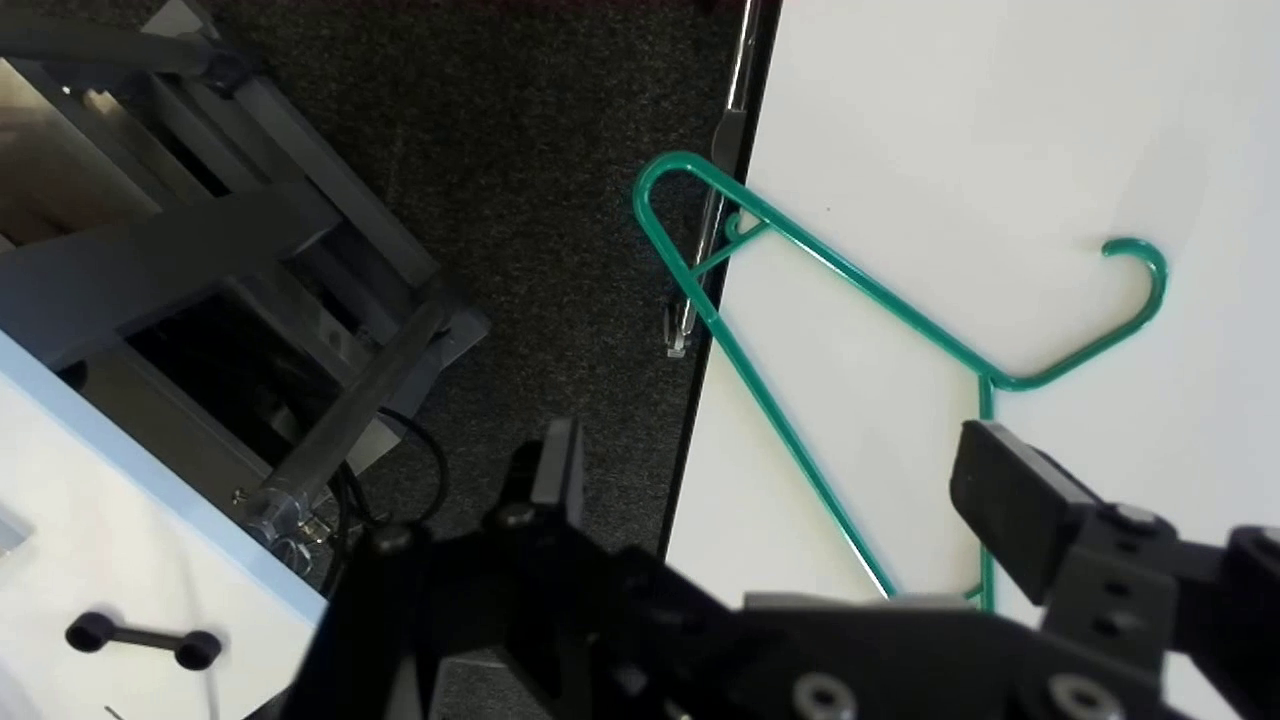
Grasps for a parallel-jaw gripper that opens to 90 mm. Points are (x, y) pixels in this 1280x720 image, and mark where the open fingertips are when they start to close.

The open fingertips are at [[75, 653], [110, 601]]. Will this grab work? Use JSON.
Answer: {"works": true}

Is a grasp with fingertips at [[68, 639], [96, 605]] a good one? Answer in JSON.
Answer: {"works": true}

